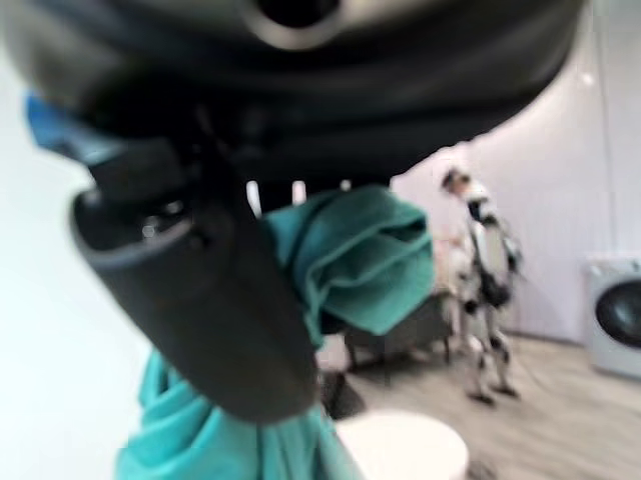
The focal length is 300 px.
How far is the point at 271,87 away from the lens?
5.1 cm

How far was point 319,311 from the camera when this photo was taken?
0.083 m

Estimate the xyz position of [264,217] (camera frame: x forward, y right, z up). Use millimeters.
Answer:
(78, -14, 9)

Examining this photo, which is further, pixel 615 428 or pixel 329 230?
pixel 615 428

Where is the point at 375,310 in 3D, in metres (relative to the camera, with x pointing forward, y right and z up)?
(0.089, 0.016, -0.018)

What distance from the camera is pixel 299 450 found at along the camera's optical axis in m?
0.099

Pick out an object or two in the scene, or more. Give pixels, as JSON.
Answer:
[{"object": "gathered fabric", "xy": [361, 260]}]

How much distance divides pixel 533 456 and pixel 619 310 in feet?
3.346

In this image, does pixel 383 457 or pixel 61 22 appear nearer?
pixel 61 22

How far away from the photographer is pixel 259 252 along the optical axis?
6.2 centimetres

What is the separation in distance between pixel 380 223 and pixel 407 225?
13 millimetres

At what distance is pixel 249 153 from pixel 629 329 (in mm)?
2233

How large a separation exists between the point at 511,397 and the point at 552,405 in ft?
0.561

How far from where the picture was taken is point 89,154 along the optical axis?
52mm

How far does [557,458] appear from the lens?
1118 mm

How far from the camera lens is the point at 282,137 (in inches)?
2.48

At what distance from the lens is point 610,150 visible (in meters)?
1.737

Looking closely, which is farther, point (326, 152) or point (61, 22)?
point (326, 152)
